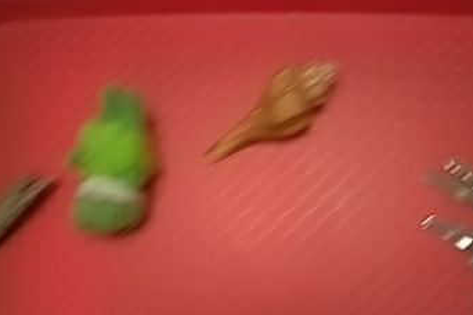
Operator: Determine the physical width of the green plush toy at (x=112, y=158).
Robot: Roughly 4.5 centimeters
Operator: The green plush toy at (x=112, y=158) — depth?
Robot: Roughly 23.9 centimeters
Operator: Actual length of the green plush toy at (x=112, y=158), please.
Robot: Roughly 7.7 centimeters
